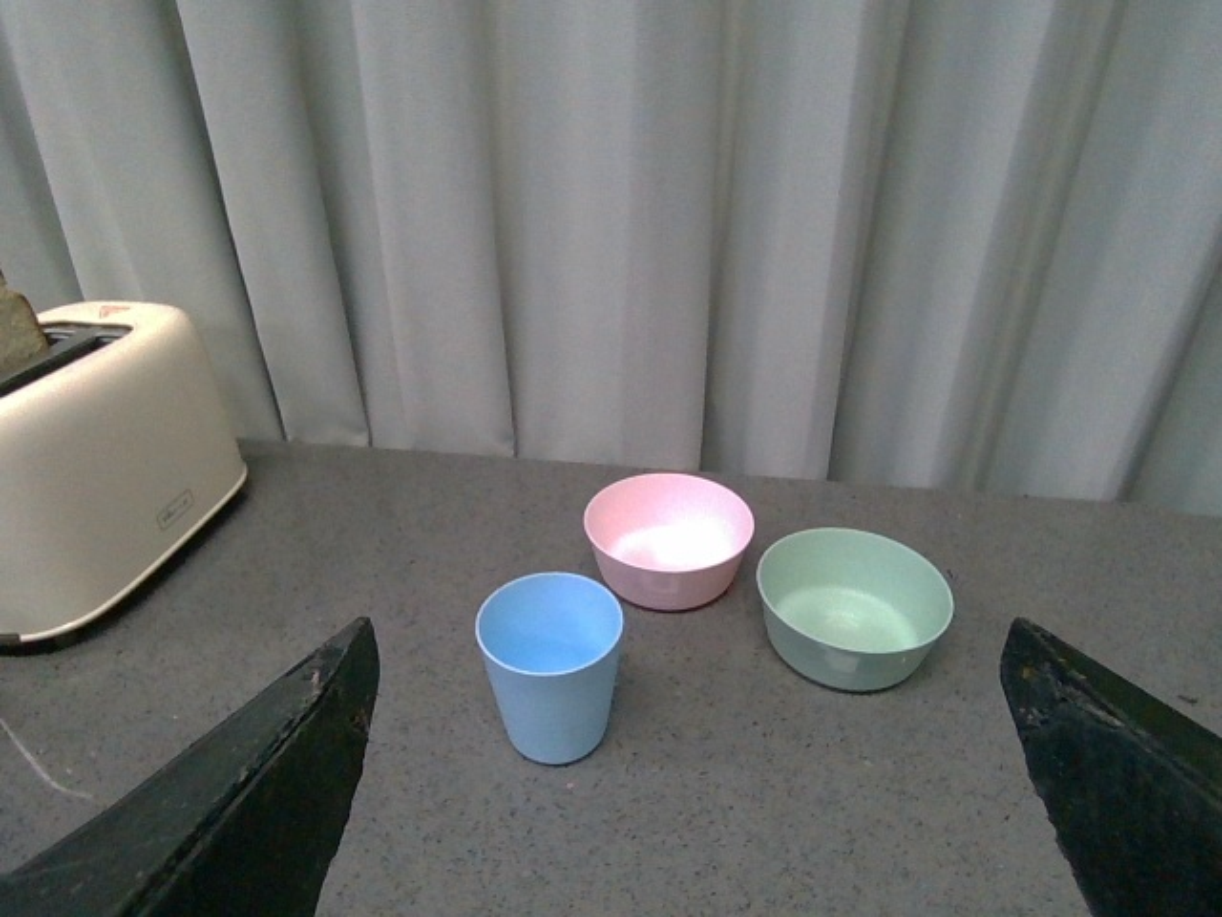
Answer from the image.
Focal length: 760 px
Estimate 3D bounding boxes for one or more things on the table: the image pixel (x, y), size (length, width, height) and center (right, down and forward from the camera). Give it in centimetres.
- blue cup: [548, 642], [7.6, 7.4, 8.2], [-3.3, 12.0, 41.6] cm

